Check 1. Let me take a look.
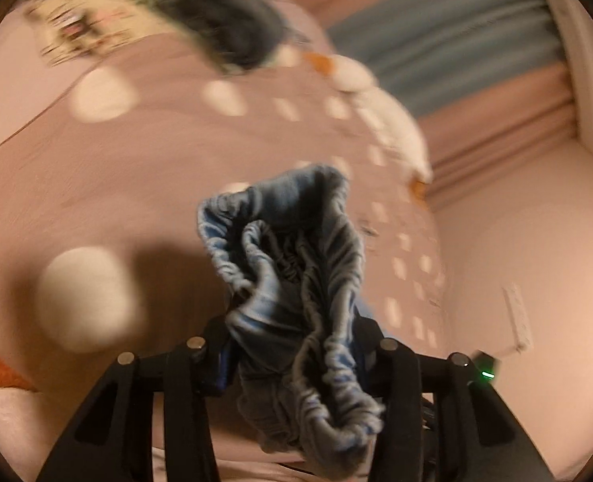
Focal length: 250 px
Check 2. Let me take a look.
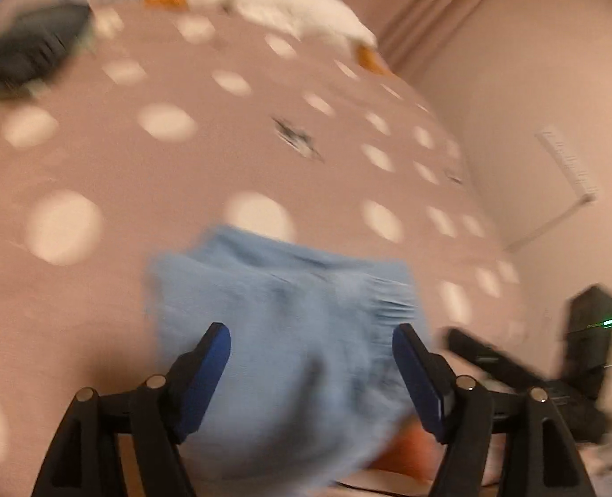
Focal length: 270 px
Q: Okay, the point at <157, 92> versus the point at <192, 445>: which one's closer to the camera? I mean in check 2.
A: Of the point at <157, 92> and the point at <192, 445>, the shallower in depth is the point at <192, 445>.
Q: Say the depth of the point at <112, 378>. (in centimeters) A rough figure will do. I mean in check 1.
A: The point at <112, 378> is at a depth of 6 cm.
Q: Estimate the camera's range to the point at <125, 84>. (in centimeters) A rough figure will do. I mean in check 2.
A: The distance between the camera and the point at <125, 84> comes out to 29 cm.
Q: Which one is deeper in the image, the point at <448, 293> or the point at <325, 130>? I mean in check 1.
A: When the point at <325, 130> and the point at <448, 293> are compared by camera distance, the farther is the point at <448, 293>.
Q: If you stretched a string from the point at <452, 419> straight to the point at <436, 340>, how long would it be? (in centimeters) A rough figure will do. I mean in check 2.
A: The Euclidean distance from the point at <452, 419> to the point at <436, 340> measures 29 cm.
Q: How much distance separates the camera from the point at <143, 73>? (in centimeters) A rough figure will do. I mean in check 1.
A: Relative to the camera, the point at <143, 73> sits at a depth of 19 cm.
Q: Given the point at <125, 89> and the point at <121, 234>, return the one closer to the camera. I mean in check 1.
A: The nearer to the camera, of the point at <125, 89> and the point at <121, 234>, is the point at <121, 234>.
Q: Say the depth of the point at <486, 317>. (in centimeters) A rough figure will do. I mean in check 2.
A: The point at <486, 317> is at a depth of 42 cm.
